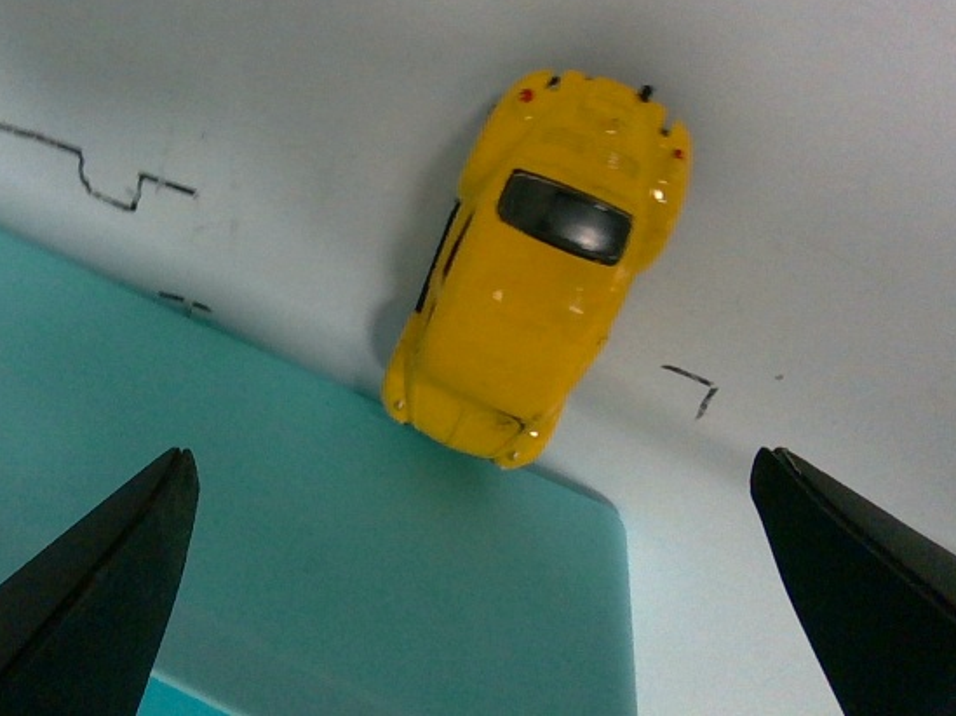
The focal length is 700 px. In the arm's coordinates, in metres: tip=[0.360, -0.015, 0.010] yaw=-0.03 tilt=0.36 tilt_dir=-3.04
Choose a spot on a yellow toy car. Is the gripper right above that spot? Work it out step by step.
Yellow toy car: at (542, 272)
Spot straight below the gripper: (531, 289)
Offset right in the picture ≈ 0.002 m
Offset up in the picture ≈ 0.003 m
Picture right, in the arm's axes = (cos(yaw), sin(yaw)) = (cos(-0.03), sin(-0.03)) = (1.000, -0.030)
Picture up, in the arm's axes = (-sin(yaw), cos(yaw)) = (0.030, 1.000)
Move = offset right × picture right + offset up × picture up = 0.002 × (1.000, -0.030) + 0.003 × (0.030, 1.000) = (0.002, 0.003) m
Goal = tip + move = (0.360, -0.015) + (0.002, 0.003) = (0.362, -0.012) m
Distance to move = √(0.002² + 0.003²) = 0.004 m
Lined up (within 0.02 m)? 0.004 < 0.02, so yes
